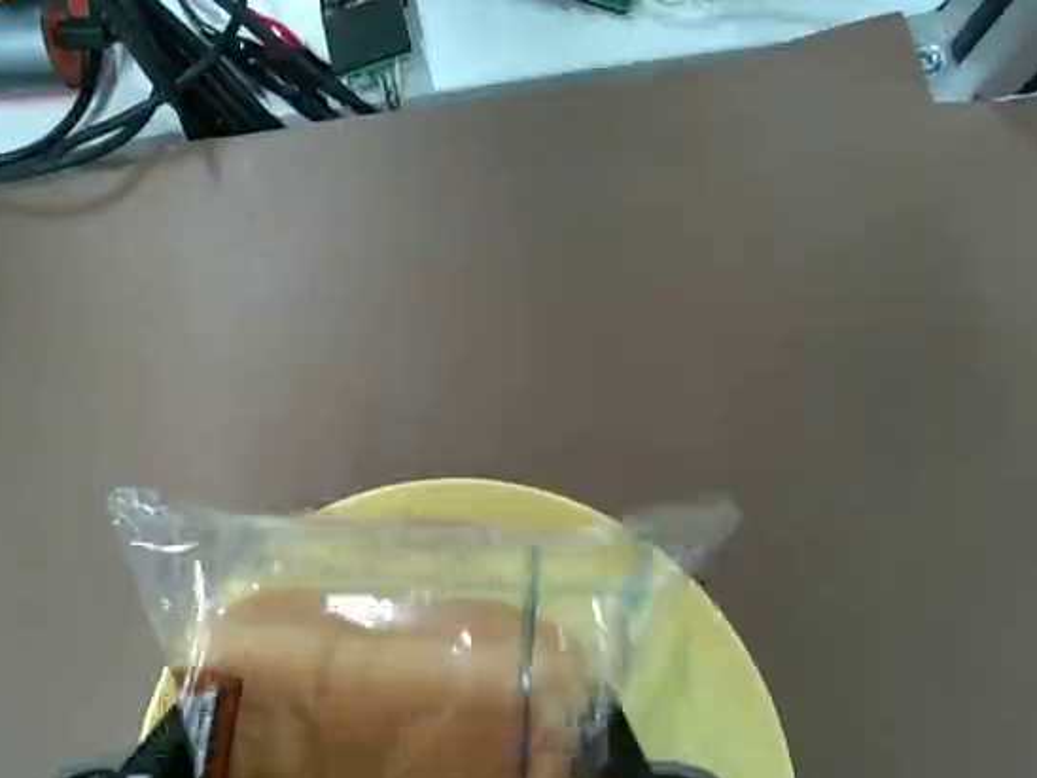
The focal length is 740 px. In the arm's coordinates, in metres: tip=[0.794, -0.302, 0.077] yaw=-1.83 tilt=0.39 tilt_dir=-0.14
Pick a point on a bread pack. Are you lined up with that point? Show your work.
Bread pack: pixel (385, 720)
Going straight down, the gripper lands at: (405, 702)
Gap right in the picture ≈ 0.000 m
Gap up in the picture ≈ -0.001 m
Picture right, in the arm's axes = (cos(yaw), sin(yaw)) = (cos(-1.83), sin(-1.83)) = (-0.256, -0.967)
Picture up, in the arm's axes = (-sin(yaw), cos(yaw)) = (0.967, -0.256)
Move = gap right * picture right + gap up * picture up = 0.000 * (-0.256, -0.967) + (-0.001) * (0.967, -0.256) = (-0.001, 0.000) m
Goal = tip + move = (0.794, -0.302) + (-0.001, 0.000) = (0.793, -0.302) m
Distance to move = sqrt((-0.001)^2 + 0.000^2) = 0.001 m
Lined up (within 0.02 m)? 0.001 < 0.02, so yes
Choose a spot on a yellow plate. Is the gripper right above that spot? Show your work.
Yellow plate: pixel (704, 663)
Going straight down, the gripper lands at: (405, 702)
Gap right in the picture ≈ 0.081 m
Gap up in the picture ≈ 0.008 m
Picture right, in the arm's axes = (cos(yaw), sin(yaw)) = (cos(-1.83), sin(-1.83)) = (-0.256, -0.967)
Picture up, in the arm's axes = (-sin(yaw), cos(yaw)) = (0.967, -0.256)
Move = gap right * picture right + gap up * picture up = 0.081 * (-0.256, -0.967) + 0.008 * (0.967, -0.256) = (-0.013, -0.080) m
Goal = tip + move = (0.794, -0.302) + (-0.013, -0.080) = (0.781, -0.382) m
Distance to move = sqrt((-0.013)^2 + (-0.080)^2) = 0.081 m
Lined up (within 0.02 m)? 0.081 >= 0.02, so no
